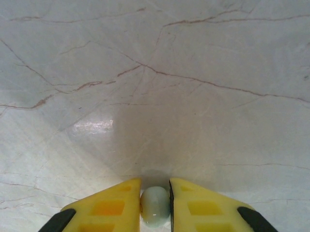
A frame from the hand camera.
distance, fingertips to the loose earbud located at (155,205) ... 0.4in
